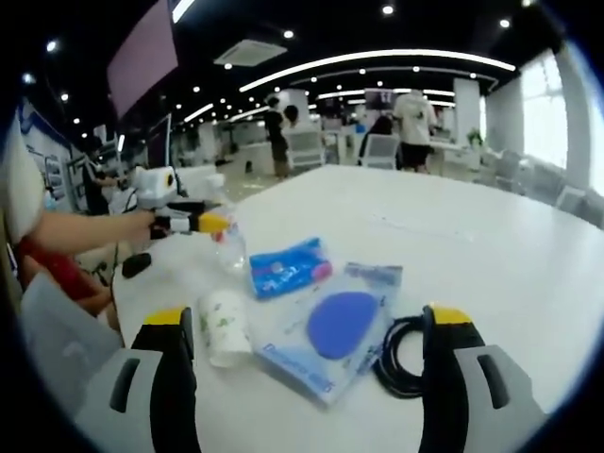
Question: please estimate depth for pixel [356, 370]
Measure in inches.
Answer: 6.3

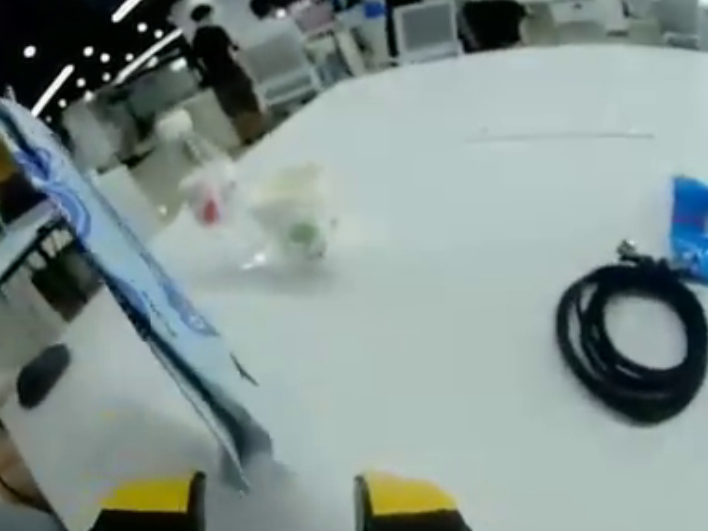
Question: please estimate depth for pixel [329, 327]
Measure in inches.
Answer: 11.4

